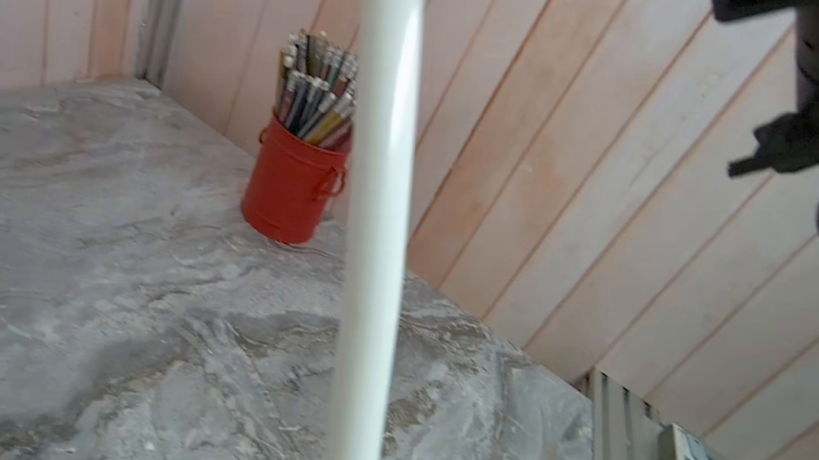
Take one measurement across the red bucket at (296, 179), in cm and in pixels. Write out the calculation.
Actual span ≈ 10.9 cm
Opposite edges: (267, 236), (309, 144)
Span in the image = sqrt((309 - 267)^2 + (236 - 144)^2) = 101 px
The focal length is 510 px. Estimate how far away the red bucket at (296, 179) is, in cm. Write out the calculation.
Distance = focal length * actual span / span in the image = 510 * 10.9 / 101 = 55.0 cm
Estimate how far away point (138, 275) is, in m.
0.440
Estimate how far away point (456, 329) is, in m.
0.582
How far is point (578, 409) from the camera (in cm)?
56.9
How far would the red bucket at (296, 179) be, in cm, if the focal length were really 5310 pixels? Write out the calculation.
Distance = focal length * actual span / span in the image = 5310 * 10.9 / 101 = 573.1 cm
